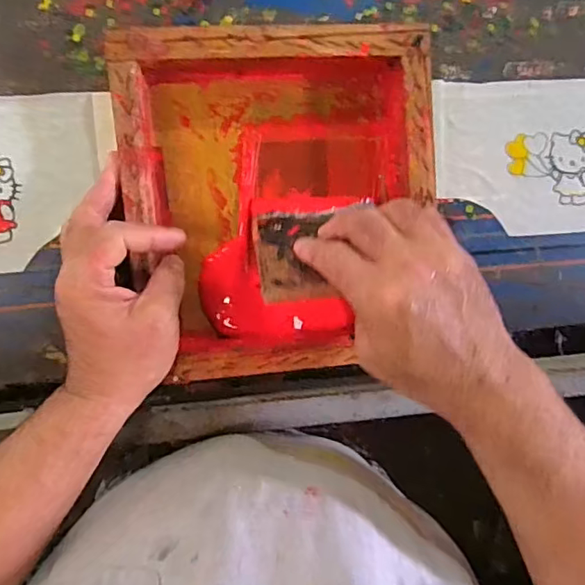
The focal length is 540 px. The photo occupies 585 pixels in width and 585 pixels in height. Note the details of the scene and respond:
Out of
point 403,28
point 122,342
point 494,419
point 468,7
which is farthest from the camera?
point 468,7

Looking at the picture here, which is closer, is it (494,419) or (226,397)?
(494,419)

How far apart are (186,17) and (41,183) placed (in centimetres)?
17.5

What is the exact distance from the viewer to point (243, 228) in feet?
1.47

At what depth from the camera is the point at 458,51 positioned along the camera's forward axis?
0.47 m

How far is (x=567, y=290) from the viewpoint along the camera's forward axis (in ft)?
1.68

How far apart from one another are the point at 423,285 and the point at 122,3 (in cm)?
32.3

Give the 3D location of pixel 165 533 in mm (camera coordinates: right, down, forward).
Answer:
(-81, 153, 345)

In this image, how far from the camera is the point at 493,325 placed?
13.57 inches

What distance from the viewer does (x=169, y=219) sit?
17.25 inches

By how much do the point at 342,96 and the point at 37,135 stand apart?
246mm

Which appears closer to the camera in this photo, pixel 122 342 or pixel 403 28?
pixel 122 342

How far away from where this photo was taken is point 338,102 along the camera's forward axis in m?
0.45

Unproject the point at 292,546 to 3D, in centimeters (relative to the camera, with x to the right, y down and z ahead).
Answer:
(0.0, 15.1, 32.5)

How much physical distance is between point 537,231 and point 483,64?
15.1cm

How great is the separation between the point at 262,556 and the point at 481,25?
1.463 ft

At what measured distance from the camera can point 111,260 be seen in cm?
36.2

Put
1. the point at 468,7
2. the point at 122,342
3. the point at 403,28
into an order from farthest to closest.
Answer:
the point at 468,7
the point at 403,28
the point at 122,342

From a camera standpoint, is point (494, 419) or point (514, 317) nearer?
point (494, 419)

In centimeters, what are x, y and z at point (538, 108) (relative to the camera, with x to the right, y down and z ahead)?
(21.3, -15.9, 47.4)

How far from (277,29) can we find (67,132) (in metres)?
0.18

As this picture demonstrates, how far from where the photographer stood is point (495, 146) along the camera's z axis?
1.553ft

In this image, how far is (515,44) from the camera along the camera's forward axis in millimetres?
472
